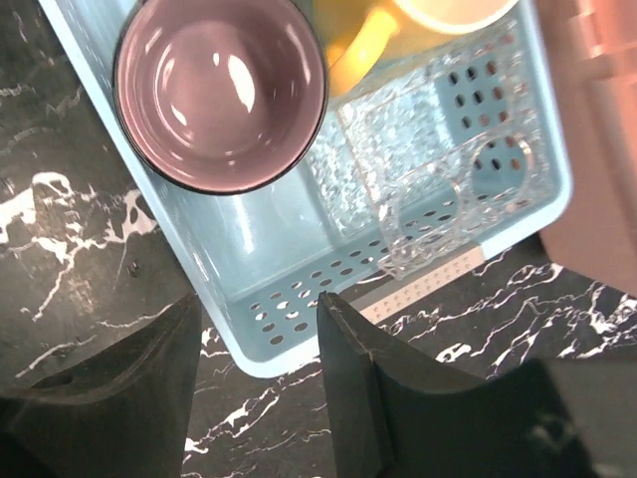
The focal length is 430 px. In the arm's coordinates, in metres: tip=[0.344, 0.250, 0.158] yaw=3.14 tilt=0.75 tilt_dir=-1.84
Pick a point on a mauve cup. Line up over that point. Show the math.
Mauve cup: pixel (221, 90)
Spot straight below the gripper: (210, 240)
Offset right in the image ≈ -0.004 m
Offset up in the image ≈ 0.077 m
Image right, in the arm's axes = (cos(yaw), sin(yaw)) = (cos(3.14), sin(3.14)) = (-1.000, 0.002)
Image up, in the arm's axes = (-sin(yaw), cos(yaw)) = (-0.002, -1.000)
Move = offset right × image right + offset up × image up = -0.004 × (-1.000, 0.002) + 0.077 × (-0.002, -1.000) = (0.004, -0.077) m
Target = tip + move = (0.344, 0.250) + (0.004, -0.077) = (0.348, 0.173) m
Length of the move = √(0.004² + (-0.077)²) = 0.077 m
Lined up to begin with (within 0.02 m)? 0.077 ≥ 0.02, so no
